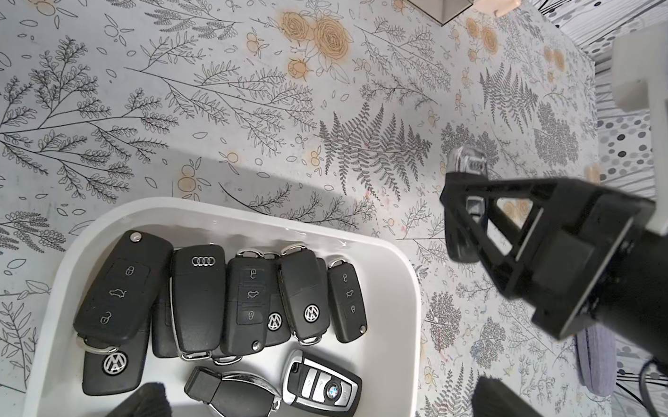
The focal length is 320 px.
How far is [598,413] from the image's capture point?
567 mm

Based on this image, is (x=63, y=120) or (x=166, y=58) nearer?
(x=63, y=120)

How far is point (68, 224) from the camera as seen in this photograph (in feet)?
0.651

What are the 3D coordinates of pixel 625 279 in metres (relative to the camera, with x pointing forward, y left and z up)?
(0.151, -0.130, -0.030)

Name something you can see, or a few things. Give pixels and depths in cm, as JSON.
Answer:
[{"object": "storage box", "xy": [386, 370], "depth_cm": 28.6}]

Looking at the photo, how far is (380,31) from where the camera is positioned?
370mm

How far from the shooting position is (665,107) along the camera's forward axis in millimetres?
150

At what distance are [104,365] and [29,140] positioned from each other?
141mm

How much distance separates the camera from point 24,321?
18.2cm

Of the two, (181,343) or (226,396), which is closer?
(181,343)

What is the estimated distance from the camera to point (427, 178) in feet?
1.275

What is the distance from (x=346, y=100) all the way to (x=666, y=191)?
0.812ft

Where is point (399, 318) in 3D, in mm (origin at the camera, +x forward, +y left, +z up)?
(286, -57, -92)

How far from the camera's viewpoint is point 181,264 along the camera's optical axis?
0.654 ft

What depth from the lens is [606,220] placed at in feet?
0.460

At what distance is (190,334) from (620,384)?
0.823 metres

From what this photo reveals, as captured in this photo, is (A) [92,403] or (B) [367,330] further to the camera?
(B) [367,330]

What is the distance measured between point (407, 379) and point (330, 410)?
0.229 ft
